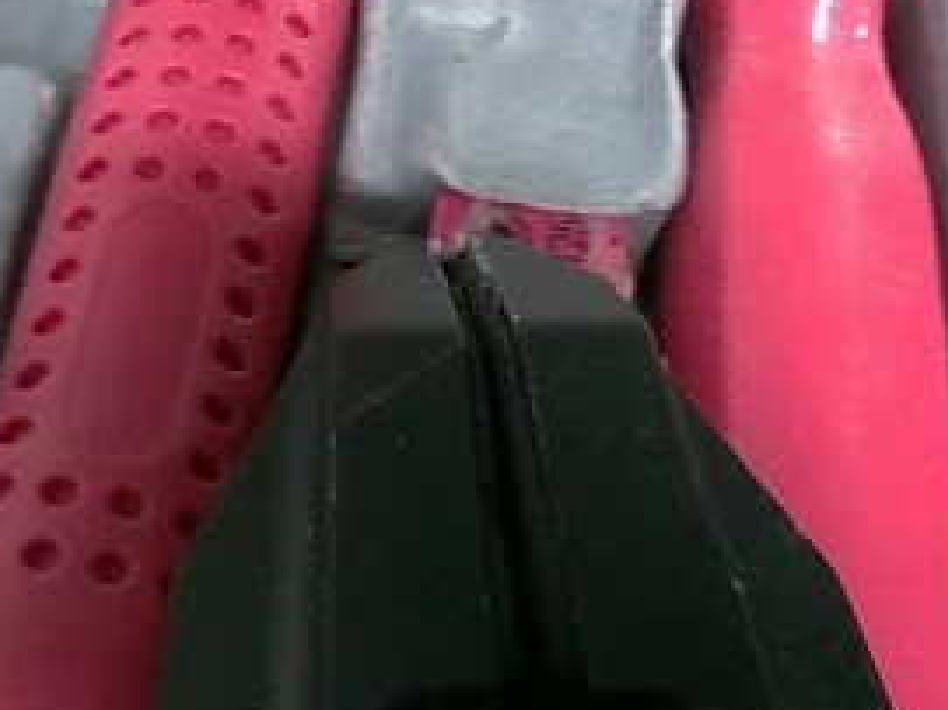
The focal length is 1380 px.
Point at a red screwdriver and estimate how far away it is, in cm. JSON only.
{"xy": [802, 299], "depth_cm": 10.1}
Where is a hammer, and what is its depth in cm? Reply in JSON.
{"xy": [8, 708], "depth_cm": 7.9}
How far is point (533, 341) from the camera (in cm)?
7.9
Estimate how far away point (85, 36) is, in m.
0.12
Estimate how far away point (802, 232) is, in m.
0.10
